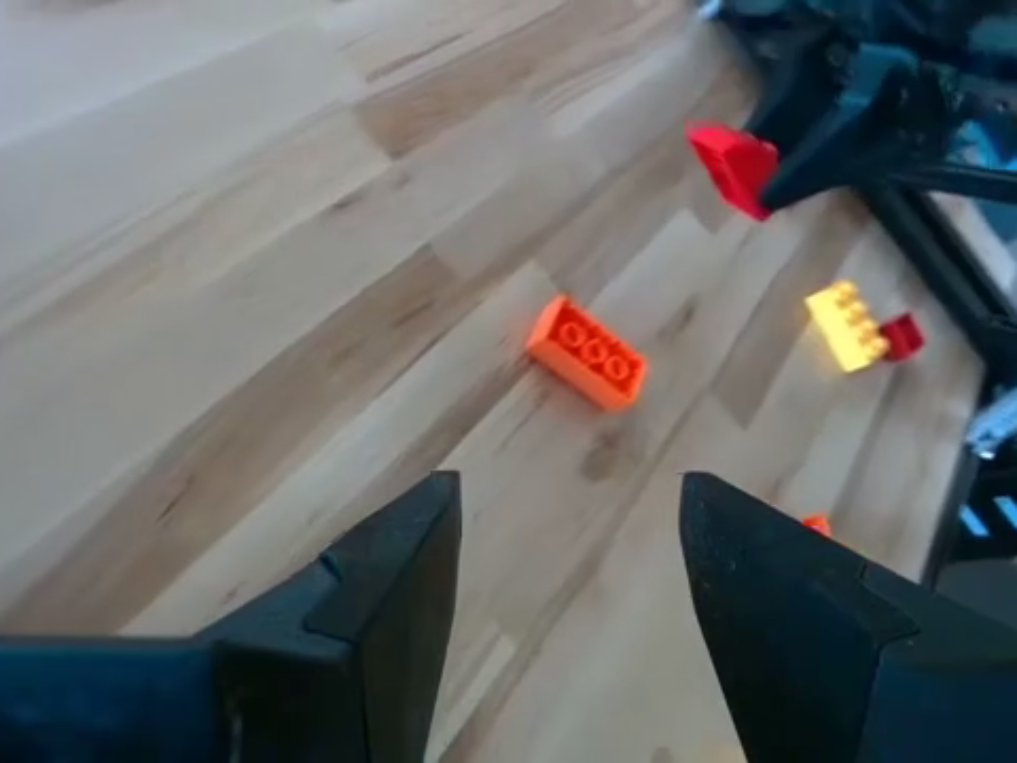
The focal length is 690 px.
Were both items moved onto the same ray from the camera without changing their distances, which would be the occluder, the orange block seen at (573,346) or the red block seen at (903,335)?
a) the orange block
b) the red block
a

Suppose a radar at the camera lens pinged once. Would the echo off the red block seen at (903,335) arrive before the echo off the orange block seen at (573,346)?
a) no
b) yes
a

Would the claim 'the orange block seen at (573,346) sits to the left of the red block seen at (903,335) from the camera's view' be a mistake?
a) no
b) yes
a

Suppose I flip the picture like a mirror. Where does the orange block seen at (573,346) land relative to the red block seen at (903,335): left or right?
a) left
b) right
b

